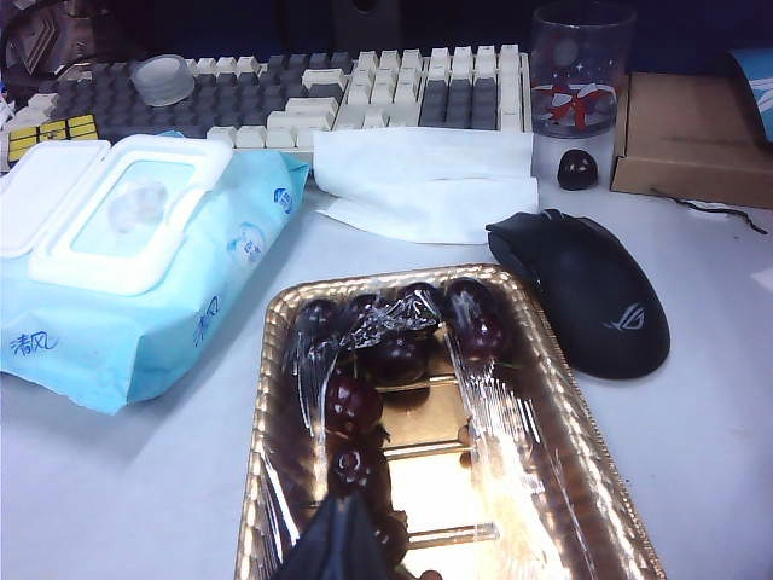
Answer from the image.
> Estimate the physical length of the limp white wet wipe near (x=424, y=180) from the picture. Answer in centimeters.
15.4 cm
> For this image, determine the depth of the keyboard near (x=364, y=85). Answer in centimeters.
45.2 cm
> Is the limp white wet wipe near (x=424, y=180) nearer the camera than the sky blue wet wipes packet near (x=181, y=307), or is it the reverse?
the sky blue wet wipes packet
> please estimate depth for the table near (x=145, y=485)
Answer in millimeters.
240 mm
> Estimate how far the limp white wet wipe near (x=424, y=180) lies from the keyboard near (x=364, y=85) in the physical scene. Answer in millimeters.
124 mm
